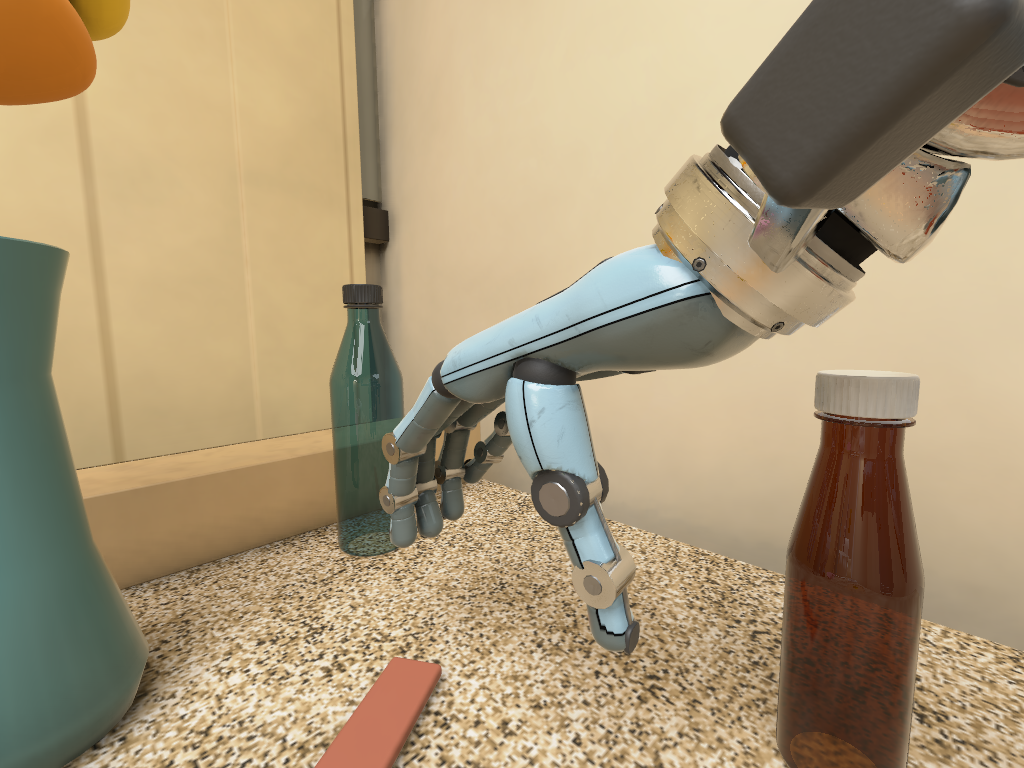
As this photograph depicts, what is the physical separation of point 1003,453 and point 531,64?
67.6 cm

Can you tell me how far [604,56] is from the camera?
56.9 cm

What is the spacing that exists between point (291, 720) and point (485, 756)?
0.340 ft

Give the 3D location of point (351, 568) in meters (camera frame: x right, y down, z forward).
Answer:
(-0.136, 0.156, 0.394)

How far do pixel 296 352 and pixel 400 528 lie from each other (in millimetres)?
652

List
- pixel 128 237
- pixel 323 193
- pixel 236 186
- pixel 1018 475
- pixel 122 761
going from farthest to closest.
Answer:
pixel 323 193, pixel 236 186, pixel 128 237, pixel 1018 475, pixel 122 761

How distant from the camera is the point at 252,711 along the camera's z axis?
24.6cm

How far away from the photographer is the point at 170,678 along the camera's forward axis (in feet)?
0.89

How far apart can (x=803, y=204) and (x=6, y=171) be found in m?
0.85

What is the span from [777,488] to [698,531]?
106 mm

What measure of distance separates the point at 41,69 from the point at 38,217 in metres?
0.55

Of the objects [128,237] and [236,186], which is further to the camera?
[236,186]

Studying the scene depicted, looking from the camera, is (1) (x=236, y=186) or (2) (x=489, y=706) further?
(1) (x=236, y=186)

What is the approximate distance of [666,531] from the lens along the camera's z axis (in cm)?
56.8

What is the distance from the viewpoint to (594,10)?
1.879 ft

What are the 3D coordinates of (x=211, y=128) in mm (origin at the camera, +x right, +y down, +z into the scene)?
(-453, -385, 701)

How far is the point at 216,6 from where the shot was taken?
2.279 feet

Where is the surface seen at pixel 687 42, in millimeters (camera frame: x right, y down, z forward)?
(188, -366, 499)

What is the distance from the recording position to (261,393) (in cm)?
77.8

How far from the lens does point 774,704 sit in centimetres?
24.7

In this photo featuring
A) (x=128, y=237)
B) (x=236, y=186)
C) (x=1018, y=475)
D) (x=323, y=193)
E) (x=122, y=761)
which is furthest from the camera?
(x=323, y=193)

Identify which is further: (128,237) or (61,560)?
(128,237)

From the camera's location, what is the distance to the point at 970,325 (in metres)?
0.37
